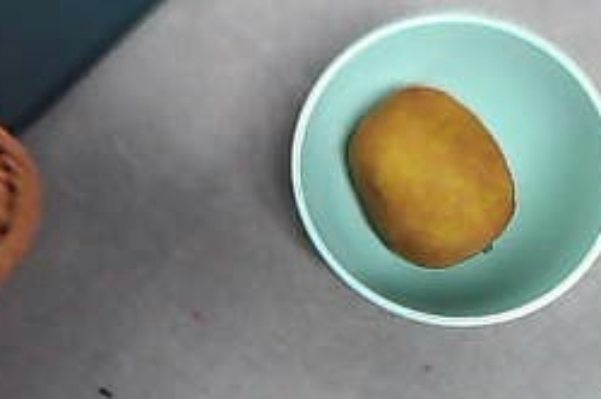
Looking at this photo's reflection in a mirror, which side of the picture is the bowl at column 532, row 94 on, right or left? Left
After a quarter turn to the left, which edge would the brownish-orange fruit be closer to, the top or bottom? Top
If the frame stays fixed, which way must the picture move to put the brownish-orange fruit in the centre, left or right? Left
